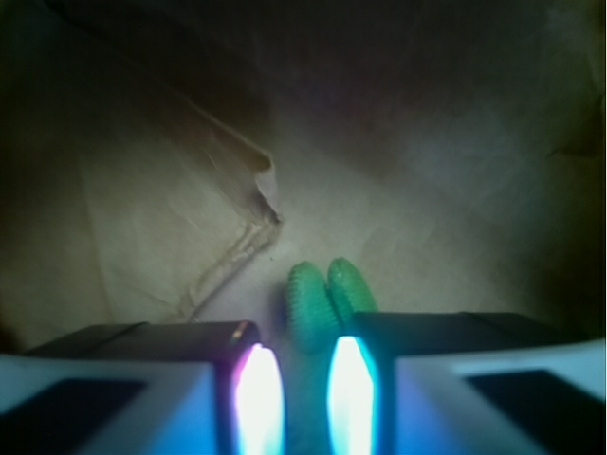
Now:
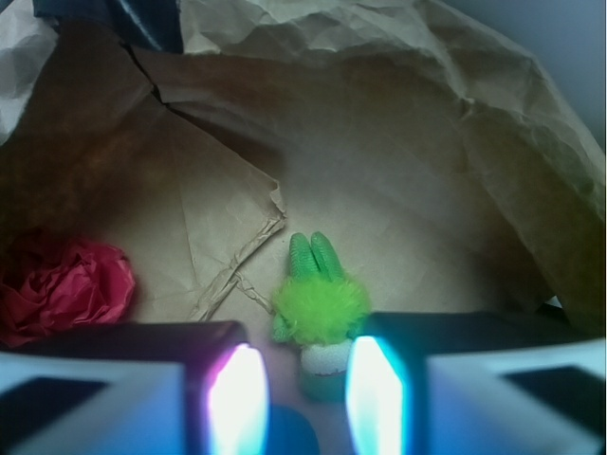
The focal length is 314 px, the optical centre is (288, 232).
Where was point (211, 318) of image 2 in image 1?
hidden
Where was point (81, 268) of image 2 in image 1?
out of view
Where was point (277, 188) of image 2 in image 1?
[270, 168]
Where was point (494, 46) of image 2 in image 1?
out of view
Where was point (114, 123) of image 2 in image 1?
out of view
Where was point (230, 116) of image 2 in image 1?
[175, 32]
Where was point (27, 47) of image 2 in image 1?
out of view
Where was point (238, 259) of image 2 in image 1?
[195, 298]
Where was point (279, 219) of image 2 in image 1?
[267, 224]
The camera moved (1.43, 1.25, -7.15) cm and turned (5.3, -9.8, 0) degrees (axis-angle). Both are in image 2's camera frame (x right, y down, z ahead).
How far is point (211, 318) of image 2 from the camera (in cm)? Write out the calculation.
In image 1: hidden, so can't triangulate
Depth by eye ≈ 16.0 cm
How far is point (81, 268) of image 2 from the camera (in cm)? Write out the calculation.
In image 1: out of view, so can't triangulate
Depth by eye ≈ 12.4 cm
